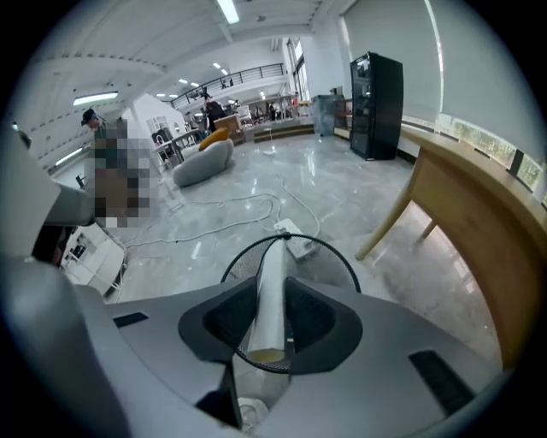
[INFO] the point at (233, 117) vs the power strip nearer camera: The power strip
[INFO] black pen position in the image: Not in frame
